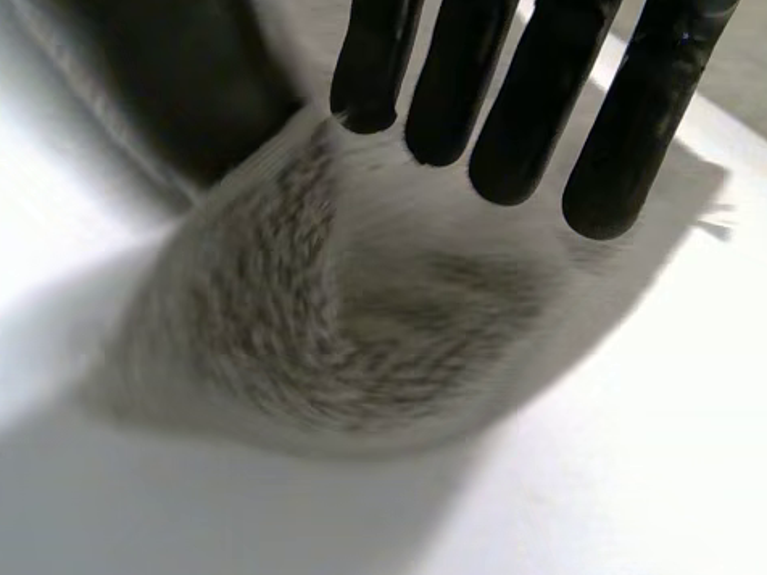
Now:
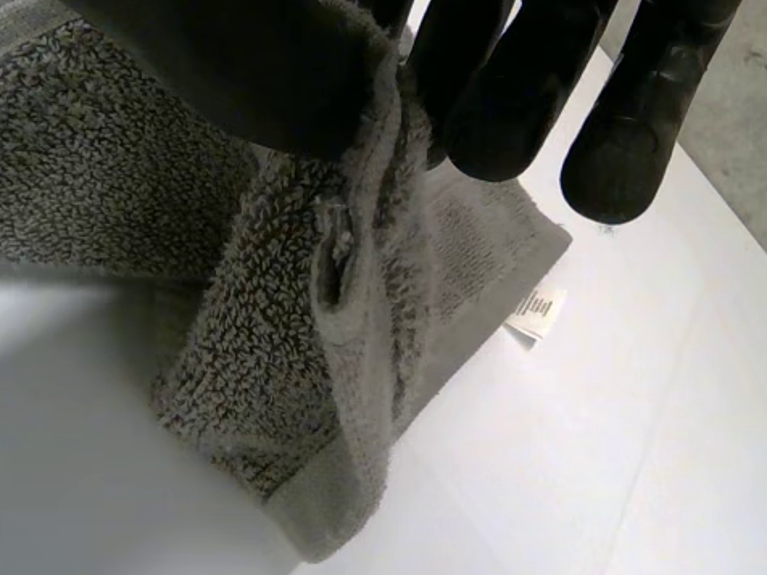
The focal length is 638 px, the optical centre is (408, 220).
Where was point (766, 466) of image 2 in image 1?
out of view
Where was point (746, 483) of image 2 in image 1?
out of view
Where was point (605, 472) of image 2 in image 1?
out of view
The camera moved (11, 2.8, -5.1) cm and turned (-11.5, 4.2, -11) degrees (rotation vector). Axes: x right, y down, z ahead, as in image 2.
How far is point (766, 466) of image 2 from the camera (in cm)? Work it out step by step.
In image 1: out of view, so can't triangulate
Depth by eye ≈ 42.5 cm
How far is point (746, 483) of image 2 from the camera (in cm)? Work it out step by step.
In image 1: out of view, so can't triangulate
Depth by eye ≈ 39.5 cm
